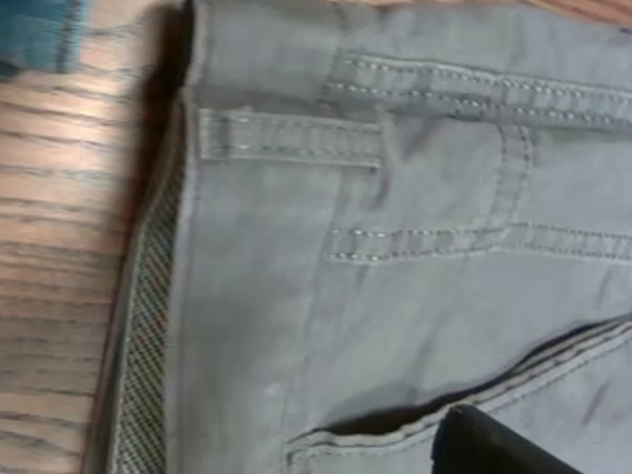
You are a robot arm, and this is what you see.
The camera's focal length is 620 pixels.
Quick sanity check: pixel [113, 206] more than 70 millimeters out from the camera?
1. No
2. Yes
2.
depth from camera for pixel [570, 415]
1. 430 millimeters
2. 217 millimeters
2.
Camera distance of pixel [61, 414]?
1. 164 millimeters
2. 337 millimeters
1.
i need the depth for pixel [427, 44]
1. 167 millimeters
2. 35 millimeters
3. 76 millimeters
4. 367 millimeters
1.
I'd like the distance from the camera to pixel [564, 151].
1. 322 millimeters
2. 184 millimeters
2.
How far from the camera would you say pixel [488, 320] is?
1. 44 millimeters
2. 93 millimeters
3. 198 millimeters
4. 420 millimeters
3.
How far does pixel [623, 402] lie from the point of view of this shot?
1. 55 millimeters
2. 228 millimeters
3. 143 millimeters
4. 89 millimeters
2.
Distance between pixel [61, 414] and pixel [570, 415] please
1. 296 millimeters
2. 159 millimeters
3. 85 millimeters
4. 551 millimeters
2.
